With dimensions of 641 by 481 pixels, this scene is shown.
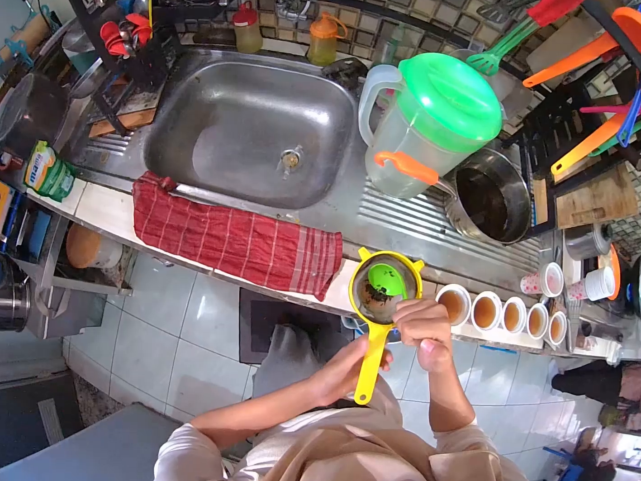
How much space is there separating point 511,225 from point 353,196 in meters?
0.347

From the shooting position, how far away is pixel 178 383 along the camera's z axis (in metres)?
1.155

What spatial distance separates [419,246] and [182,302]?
1.232 metres

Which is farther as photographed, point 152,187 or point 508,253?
point 508,253

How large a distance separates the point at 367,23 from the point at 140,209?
2.096 feet

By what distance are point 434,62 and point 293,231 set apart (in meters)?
0.352

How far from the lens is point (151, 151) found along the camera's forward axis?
1.791 feet

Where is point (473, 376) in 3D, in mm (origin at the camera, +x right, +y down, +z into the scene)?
(895, 800, 1315)

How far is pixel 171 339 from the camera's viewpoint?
1.220 metres

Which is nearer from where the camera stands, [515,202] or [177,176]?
[515,202]

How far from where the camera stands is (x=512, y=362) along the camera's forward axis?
1310 millimetres

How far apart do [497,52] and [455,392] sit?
0.446m

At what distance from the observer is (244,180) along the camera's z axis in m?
0.650

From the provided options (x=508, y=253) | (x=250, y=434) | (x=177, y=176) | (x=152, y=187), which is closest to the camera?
(x=250, y=434)

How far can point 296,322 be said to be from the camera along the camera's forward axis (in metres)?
1.201

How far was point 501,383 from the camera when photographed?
1.312 meters

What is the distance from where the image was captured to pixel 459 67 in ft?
0.960

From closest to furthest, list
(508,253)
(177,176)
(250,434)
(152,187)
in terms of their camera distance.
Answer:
1. (250,434)
2. (152,187)
3. (508,253)
4. (177,176)

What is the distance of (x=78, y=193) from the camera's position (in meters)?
0.463

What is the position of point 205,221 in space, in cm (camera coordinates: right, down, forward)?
(-20.6, -3.5, 46.9)

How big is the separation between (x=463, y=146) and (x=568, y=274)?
0.577 metres

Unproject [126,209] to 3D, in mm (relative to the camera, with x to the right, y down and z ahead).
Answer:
(-391, -64, 461)
